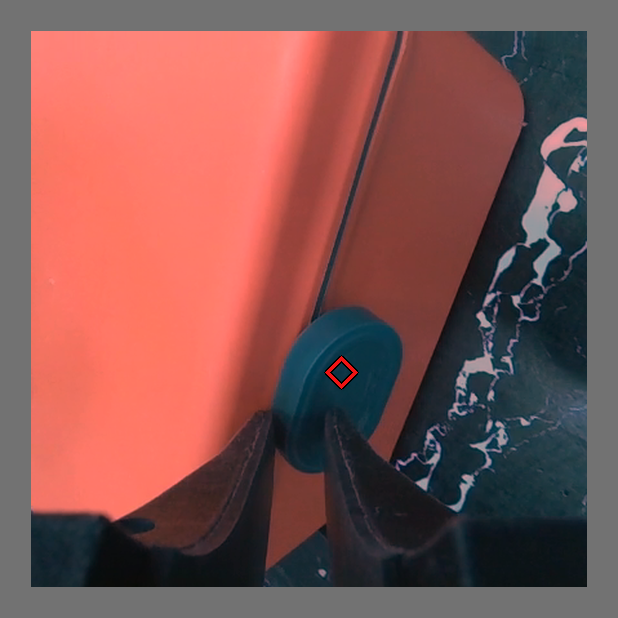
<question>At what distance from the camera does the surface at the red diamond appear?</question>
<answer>Looks like 14.4 cm.</answer>
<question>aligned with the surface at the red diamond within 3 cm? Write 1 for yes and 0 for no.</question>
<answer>1</answer>
